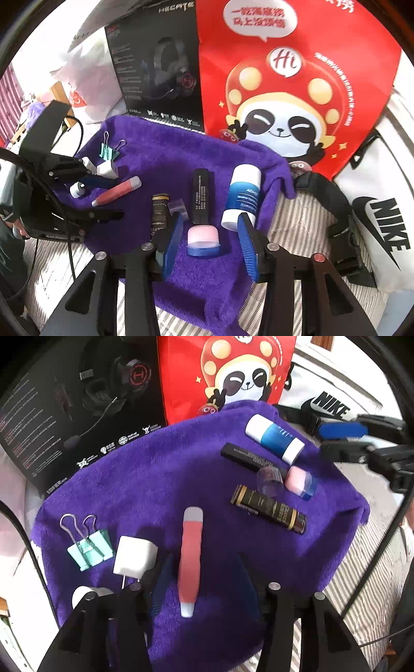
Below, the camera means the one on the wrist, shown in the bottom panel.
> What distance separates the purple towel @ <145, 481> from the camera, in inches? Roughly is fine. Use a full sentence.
The purple towel @ <145, 481> is at a depth of 6 inches.
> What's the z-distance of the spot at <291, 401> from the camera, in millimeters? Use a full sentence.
The spot at <291, 401> lies at roughly 224 millimeters from the camera.
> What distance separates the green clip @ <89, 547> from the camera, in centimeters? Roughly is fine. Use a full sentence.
The green clip @ <89, 547> lies at roughly 11 centimeters from the camera.
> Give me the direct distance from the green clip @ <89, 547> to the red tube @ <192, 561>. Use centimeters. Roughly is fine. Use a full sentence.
The actual distance between the green clip @ <89, 547> and the red tube @ <192, 561> is close to 9 centimeters.
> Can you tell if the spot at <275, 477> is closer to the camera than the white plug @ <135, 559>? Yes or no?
No.
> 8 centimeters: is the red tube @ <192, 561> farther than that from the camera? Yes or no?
Yes.
